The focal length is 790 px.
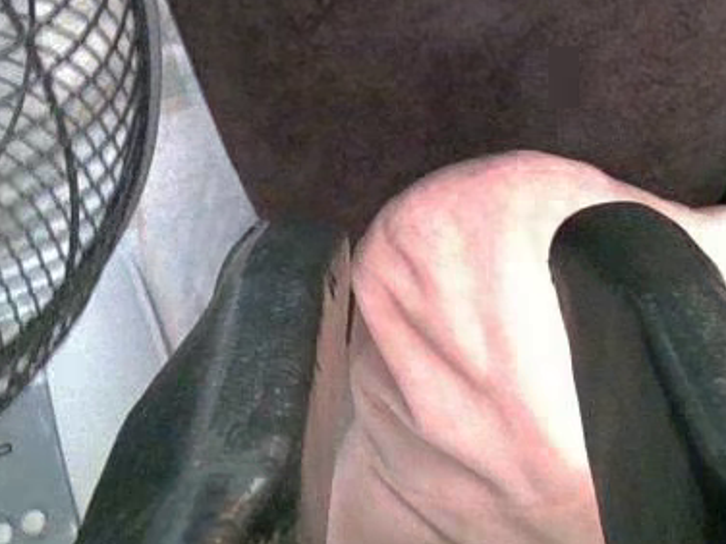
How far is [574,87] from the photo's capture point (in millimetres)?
250

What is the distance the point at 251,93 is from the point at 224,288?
16.5cm

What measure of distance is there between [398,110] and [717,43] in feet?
0.366

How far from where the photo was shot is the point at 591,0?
8.69 inches

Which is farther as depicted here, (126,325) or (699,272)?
(126,325)

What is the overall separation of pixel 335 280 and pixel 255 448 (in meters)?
0.026

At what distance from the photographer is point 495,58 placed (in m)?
0.231

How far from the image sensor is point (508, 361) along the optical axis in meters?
0.235

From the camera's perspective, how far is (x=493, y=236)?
0.242 m

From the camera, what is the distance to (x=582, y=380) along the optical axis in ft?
0.308

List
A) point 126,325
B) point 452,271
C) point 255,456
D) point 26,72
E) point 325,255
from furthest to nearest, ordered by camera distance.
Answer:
1. point 126,325
2. point 452,271
3. point 26,72
4. point 325,255
5. point 255,456

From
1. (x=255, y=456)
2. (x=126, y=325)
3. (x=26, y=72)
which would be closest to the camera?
(x=255, y=456)

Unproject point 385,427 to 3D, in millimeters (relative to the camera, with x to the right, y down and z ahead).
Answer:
(8, 51, 267)

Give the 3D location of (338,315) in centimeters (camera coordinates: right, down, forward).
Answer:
(-0.2, 0.4, 8.2)

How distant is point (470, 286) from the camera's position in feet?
0.786

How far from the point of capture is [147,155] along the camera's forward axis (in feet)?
0.797

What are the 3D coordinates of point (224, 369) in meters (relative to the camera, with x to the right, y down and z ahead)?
(-0.011, 0.008, 0.064)

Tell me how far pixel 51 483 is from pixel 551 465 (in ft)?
1.074

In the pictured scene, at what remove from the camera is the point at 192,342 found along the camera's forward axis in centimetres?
6.9

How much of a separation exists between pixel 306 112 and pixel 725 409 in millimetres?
192

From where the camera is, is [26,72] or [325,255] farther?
[26,72]

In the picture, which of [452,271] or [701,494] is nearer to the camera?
[701,494]
